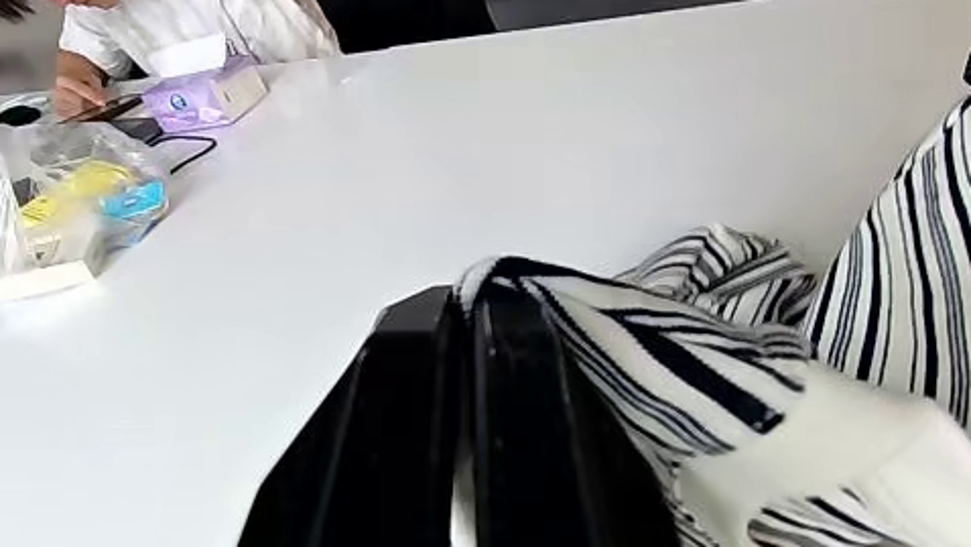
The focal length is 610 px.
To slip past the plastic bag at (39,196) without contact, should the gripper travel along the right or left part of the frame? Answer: right
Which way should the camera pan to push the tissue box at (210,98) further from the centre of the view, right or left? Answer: right
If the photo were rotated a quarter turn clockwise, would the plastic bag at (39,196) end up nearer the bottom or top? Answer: top
